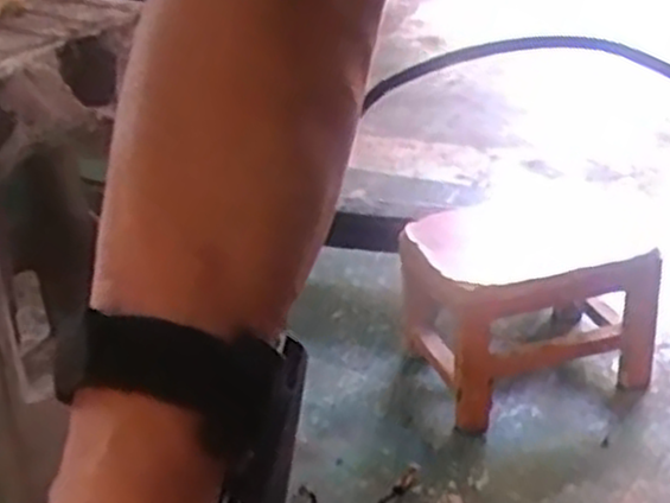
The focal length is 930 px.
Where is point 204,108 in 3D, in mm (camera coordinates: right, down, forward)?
(-39, -43, 281)

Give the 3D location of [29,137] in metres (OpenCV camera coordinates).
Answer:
(-0.300, -0.112, 0.922)

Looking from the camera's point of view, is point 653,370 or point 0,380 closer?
point 0,380

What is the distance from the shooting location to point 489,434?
1286mm

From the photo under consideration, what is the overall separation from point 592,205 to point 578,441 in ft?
2.736

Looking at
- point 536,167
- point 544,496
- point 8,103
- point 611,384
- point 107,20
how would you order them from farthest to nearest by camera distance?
1. point 536,167
2. point 611,384
3. point 544,496
4. point 107,20
5. point 8,103

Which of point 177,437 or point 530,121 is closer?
point 177,437

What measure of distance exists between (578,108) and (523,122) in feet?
0.458

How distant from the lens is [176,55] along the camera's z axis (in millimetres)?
284

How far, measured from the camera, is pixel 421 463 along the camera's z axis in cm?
123.2

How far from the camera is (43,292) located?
5.012ft

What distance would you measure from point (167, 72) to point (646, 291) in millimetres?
1070

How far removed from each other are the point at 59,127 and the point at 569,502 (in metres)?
0.753

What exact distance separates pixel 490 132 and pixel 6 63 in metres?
1.213

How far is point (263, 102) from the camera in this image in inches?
11.29

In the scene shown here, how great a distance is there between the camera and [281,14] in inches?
11.44

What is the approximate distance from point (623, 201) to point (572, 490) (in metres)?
0.970

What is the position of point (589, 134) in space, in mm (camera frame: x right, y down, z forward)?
(551, -253, 2009)

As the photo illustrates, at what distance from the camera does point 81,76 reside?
977mm

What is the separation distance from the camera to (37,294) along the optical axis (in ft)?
4.962

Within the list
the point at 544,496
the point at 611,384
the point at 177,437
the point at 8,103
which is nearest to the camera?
the point at 177,437

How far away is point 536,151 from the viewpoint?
1973mm

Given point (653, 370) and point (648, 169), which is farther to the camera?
point (648, 169)
